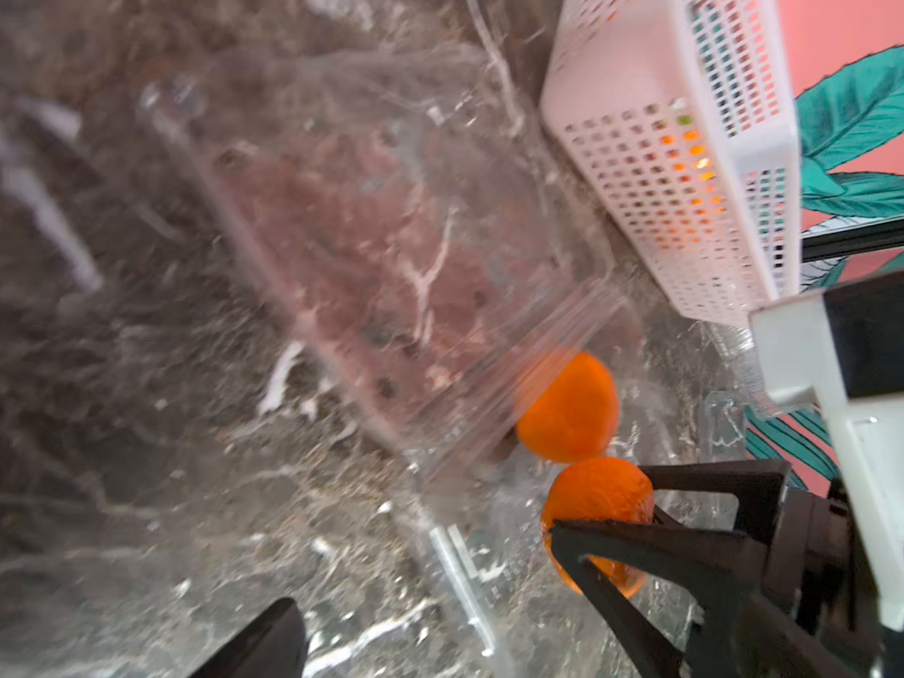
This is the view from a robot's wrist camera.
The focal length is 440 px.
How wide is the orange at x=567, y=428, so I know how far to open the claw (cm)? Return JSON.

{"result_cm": 5.2}

